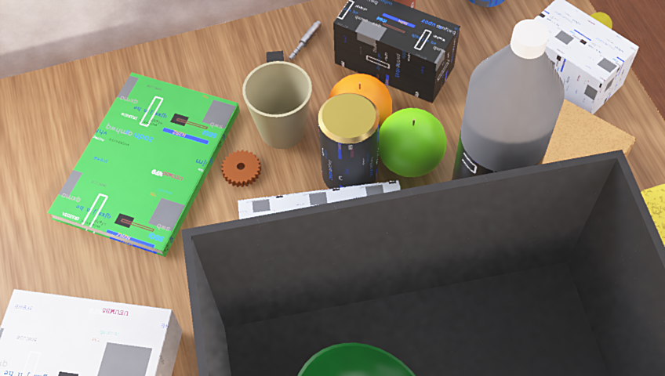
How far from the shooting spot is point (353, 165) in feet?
3.119

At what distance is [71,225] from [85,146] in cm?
11.1

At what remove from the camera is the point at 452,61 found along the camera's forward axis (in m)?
1.082

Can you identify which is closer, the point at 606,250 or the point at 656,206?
the point at 606,250

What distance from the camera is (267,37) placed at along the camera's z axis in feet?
3.743

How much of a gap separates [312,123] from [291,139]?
50 mm

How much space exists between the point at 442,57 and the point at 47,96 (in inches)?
19.75

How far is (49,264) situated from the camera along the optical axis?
0.980 metres

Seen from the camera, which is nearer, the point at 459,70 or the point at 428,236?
the point at 428,236

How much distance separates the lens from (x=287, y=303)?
2.983 feet

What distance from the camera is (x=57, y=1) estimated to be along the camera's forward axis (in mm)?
1127

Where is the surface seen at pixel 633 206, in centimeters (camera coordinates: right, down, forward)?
(26.4, 1.6, 75.8)

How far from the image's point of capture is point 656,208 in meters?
0.952

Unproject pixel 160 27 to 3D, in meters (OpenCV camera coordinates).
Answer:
(-0.244, -0.228, 1.223)

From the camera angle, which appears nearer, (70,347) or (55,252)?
(70,347)

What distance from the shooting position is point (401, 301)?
942 mm

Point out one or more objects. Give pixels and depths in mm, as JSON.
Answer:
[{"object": "box", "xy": [586, 55], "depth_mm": 1017}, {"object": "bottle", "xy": [510, 106], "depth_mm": 769}]

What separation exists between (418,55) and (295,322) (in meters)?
0.344
